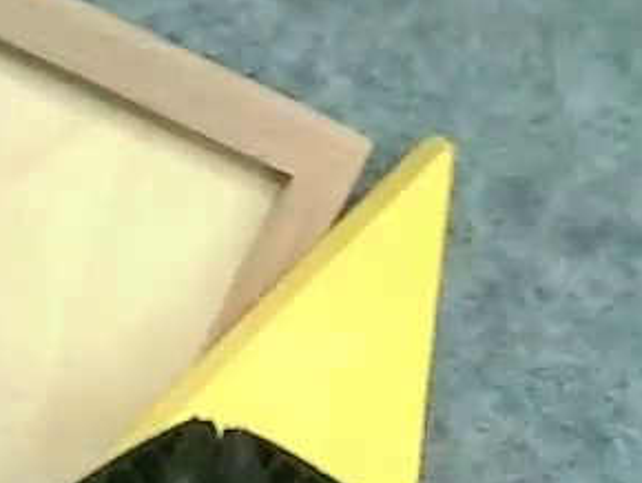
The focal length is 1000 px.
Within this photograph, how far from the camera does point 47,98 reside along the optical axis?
0.545 feet

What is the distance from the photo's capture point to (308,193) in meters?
0.166

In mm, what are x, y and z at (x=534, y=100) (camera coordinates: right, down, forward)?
(36, -24, 172)

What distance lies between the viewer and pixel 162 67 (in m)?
0.159

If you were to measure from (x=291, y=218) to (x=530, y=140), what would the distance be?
4.3cm

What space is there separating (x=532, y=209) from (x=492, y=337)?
0.025m

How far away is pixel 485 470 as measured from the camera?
190mm

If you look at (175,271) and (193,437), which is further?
(175,271)

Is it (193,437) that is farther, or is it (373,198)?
(373,198)

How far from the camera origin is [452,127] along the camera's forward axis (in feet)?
0.565

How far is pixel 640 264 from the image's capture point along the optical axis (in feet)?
0.592

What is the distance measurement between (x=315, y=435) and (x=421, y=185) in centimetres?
4.5

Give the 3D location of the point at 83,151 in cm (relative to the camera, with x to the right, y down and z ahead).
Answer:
(-4.0, -1.5, 16.9)

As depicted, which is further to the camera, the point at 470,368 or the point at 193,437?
the point at 470,368

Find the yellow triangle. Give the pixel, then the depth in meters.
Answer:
(330,331), 0.165 meters

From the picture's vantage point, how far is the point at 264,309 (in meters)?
0.166

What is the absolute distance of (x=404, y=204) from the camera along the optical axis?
16.2cm

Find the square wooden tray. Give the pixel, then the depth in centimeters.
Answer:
[5,7], 15.6 centimeters

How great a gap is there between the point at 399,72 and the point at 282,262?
0.038 meters
